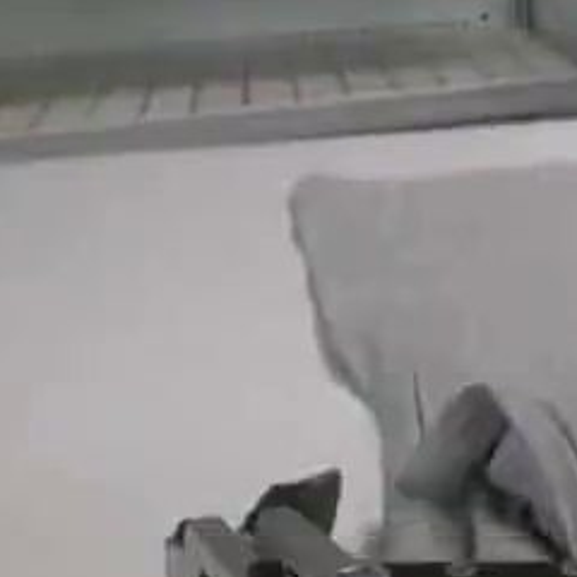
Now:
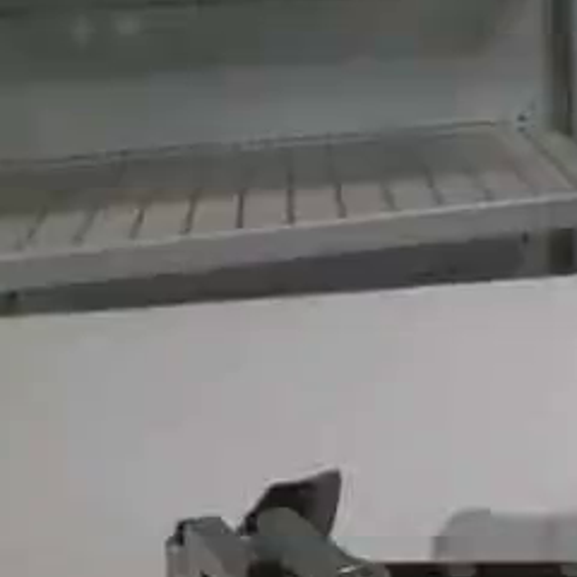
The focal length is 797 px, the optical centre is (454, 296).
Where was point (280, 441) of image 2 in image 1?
[210, 249]
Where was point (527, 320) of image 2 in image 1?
[464, 159]
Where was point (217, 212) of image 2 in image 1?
[174, 101]
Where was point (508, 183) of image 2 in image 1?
[467, 74]
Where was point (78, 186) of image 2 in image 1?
[33, 81]
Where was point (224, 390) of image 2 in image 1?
[160, 214]
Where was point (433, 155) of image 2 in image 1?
[394, 50]
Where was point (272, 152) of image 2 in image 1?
[232, 50]
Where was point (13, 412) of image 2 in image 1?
out of view
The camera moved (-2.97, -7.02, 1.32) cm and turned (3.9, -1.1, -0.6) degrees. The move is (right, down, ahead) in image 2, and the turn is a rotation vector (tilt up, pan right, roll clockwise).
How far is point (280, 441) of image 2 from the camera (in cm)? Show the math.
Match in image 1: (210, 249)
Lens distortion: small
Corrected for the turn = (210, 249) rotated by (-3.9, 1.1, 0.6) degrees = (227, 301)
Shift in y = 301 - 441 = -140 px
Pixels from centre = 301 - 296 = 5 px
Depth = (focal length * move down - pixels from centre * move ahead) / shift = (797 * (-7.02) - 5 * 1.32) / (-140) = (-5594.94 - 6.6) / (-140) = -5601.54 / (-140) = 40.0 cm
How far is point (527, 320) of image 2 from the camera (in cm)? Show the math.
Match in image 1: (464, 159)
Lens distortion: small
Corrected for the turn = (464, 159) rotated by (-3.9, 1.1, 0.6) degrees = (480, 214)
Shift in y = 214 - 320 = -106 px
Pixels from centre = 214 - 296 = -82 px
Depth = (focal length * move down - pixels from centre * move ahead) / shift = (797 * (-7.02) - (-82) * 1.32) / (-106) = (-5594.94 - (-108.24)) / (-106) = -5486.7 / (-106) = 51.8 cm
